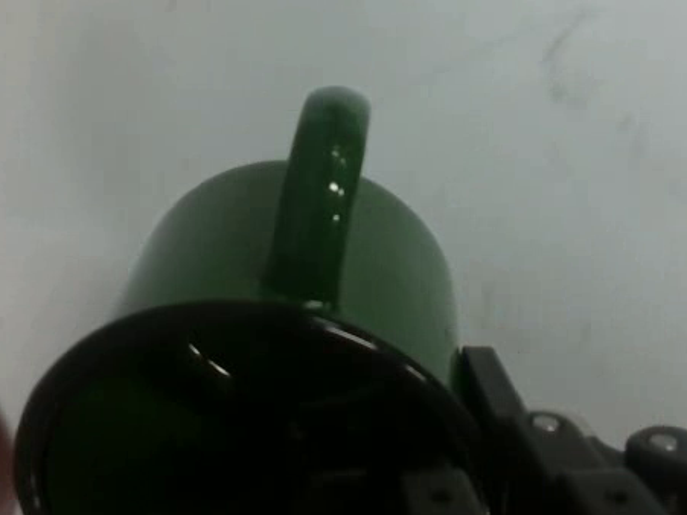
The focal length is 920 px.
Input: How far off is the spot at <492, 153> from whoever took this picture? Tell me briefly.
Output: The camera is separated from the spot at <492, 153> by 32.0 cm.
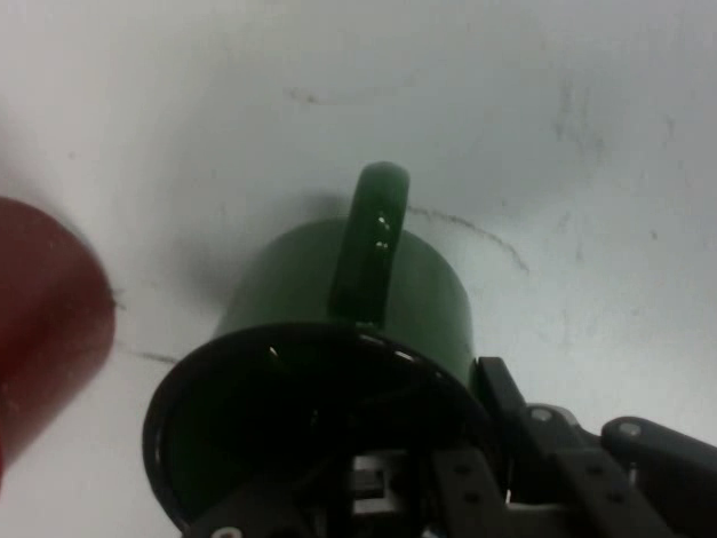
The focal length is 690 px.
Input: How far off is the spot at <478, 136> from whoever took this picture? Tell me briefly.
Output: The camera is separated from the spot at <478, 136> by 23.9 cm.
